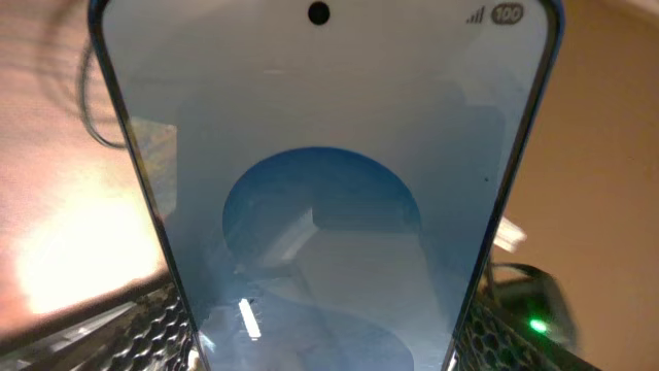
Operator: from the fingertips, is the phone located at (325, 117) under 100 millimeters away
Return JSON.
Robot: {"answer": true}
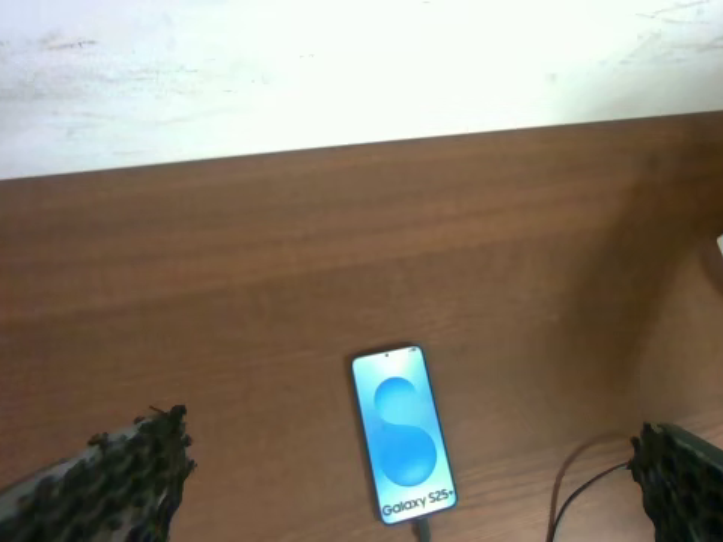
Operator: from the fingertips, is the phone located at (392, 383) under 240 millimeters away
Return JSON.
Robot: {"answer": false}
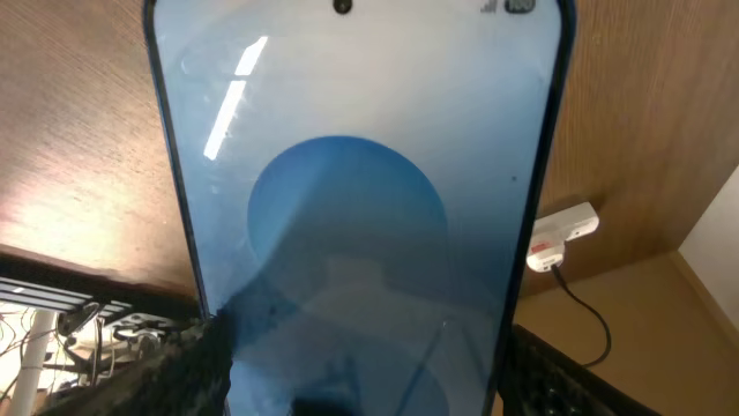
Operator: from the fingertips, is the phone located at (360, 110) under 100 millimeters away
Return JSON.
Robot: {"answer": true}
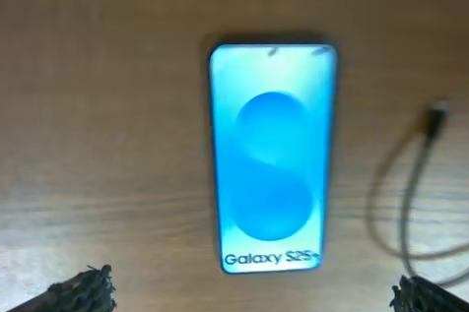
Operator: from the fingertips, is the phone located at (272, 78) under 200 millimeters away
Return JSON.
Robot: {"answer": true}
